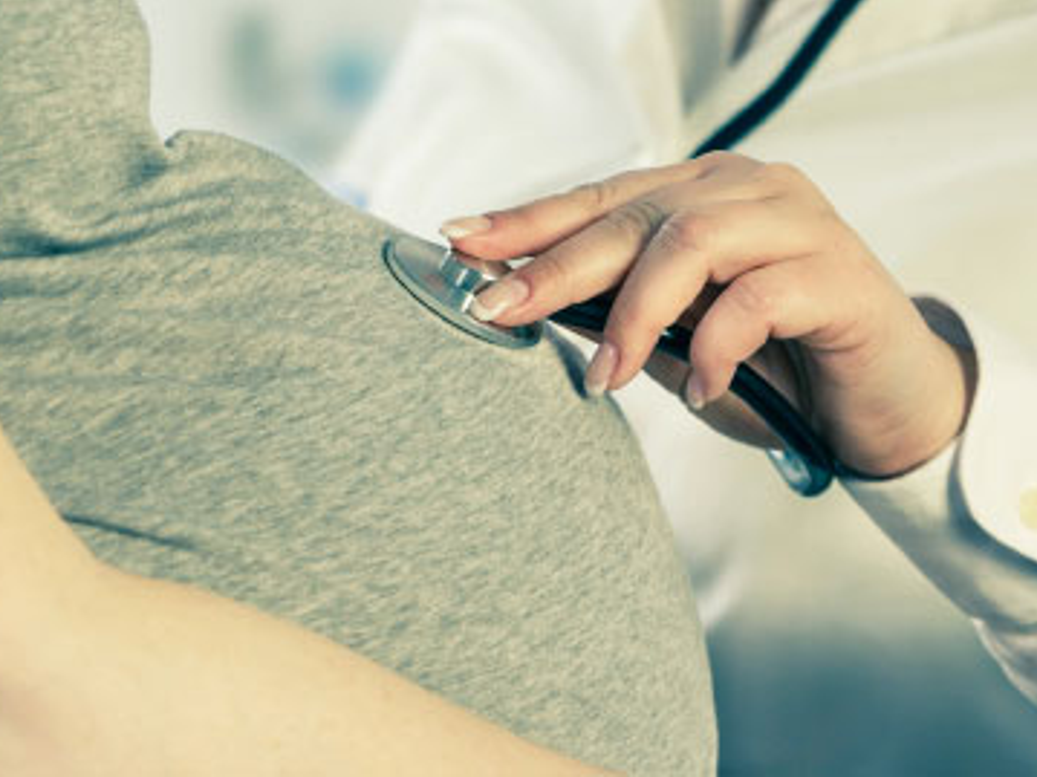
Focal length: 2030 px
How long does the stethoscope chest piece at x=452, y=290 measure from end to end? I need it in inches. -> ~1.8 inches
